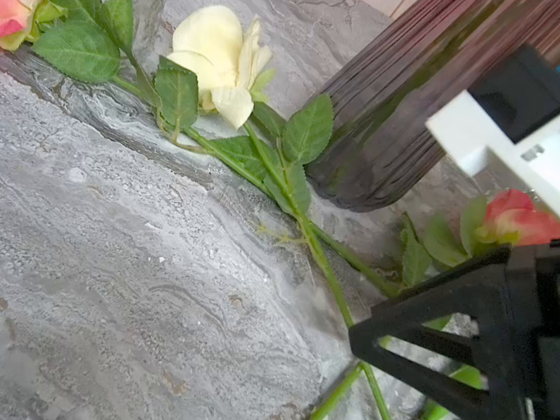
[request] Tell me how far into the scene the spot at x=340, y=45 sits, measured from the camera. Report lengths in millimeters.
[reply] 444 mm
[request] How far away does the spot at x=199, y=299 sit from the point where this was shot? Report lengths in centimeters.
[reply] 22.1 cm
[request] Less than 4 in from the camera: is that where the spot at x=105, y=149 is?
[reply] nope
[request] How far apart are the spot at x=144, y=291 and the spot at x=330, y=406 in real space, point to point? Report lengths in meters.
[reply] 0.126 m
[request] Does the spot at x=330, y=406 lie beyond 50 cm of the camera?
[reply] nope
